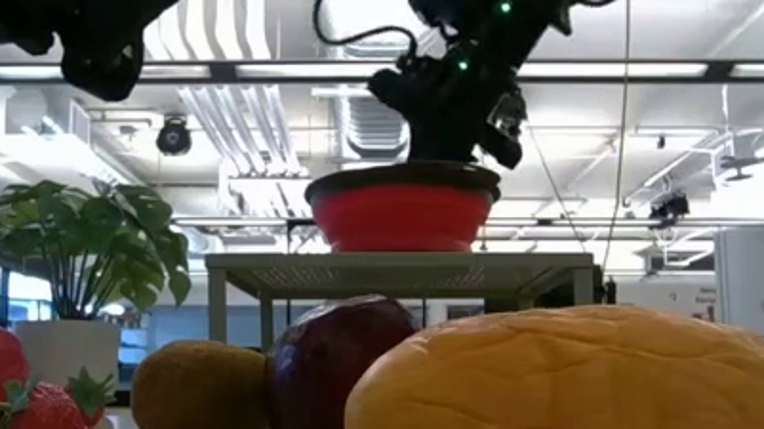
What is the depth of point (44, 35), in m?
0.367
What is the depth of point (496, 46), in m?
0.552
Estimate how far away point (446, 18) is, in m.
0.587
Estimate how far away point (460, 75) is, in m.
0.570
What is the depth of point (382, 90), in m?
0.546
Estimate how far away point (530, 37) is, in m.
0.552
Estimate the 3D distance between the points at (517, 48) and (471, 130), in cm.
9.0
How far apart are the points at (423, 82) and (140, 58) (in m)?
0.282
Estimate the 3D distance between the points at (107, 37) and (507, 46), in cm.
34.5
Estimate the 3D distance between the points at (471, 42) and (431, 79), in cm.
4.9
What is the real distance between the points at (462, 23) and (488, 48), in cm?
6.0
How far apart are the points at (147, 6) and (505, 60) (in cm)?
32.7
